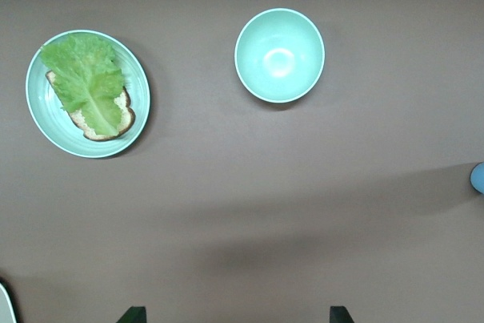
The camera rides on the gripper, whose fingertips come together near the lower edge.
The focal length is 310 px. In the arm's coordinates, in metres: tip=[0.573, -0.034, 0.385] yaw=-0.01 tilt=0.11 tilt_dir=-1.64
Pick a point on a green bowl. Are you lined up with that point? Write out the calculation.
Green bowl: pixel (280, 51)
Spot straight below the gripper: (254, 188)
Offset right in the picture ≈ 0.049 m
Offset up in the picture ≈ 0.224 m
Picture right, in the arm's axes = (cos(yaw), sin(yaw)) = (cos(-0.01), sin(-0.01)) = (1.000, -0.010)
Picture up, in the arm's axes = (-sin(yaw), cos(yaw)) = (0.010, 1.000)
Move = offset right * picture right + offset up * picture up = 0.049 * (1.000, -0.010) + 0.224 * (0.010, 1.000) = (0.051, 0.224) m
Target = tip + move = (0.573, -0.034) + (0.051, 0.224) = (0.624, 0.190) m
Distance to move = sqrt(0.051^2 + 0.224^2) = 0.230 m
Lined up (within 0.02 m)? 0.230 >= 0.02, so no
